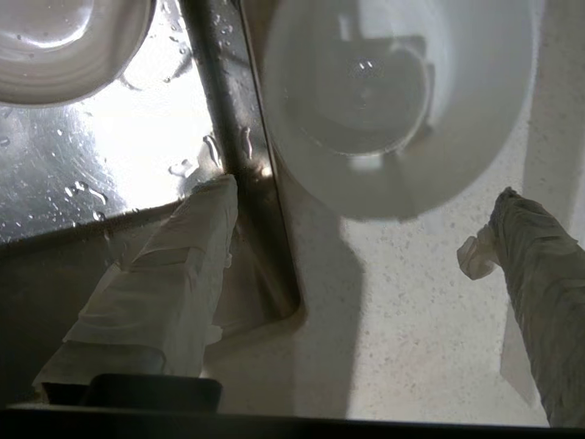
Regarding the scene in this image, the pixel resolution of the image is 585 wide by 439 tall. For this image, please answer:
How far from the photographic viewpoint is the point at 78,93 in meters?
0.33

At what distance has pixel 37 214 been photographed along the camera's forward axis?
382 mm

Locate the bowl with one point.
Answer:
(393, 104)

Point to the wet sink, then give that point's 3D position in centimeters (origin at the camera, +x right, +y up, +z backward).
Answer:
[28,171], at (-23.1, 4.3, -36.6)

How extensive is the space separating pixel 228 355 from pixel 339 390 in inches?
3.59

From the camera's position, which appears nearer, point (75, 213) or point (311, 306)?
point (311, 306)

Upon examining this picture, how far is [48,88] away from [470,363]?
0.41 meters

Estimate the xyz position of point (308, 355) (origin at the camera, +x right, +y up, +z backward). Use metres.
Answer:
(0.011, -0.092, -0.267)

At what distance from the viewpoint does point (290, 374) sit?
0.886ft

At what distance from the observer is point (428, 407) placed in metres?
0.33

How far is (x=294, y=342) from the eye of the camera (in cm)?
26.0

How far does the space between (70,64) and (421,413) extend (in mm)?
406

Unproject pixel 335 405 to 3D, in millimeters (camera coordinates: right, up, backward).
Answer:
(33, -141, -294)

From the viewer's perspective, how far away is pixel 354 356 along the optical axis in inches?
10.95

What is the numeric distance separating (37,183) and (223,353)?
24.8cm

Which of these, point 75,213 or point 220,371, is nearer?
point 220,371

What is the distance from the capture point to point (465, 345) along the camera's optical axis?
304mm

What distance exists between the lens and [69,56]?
1.064 feet
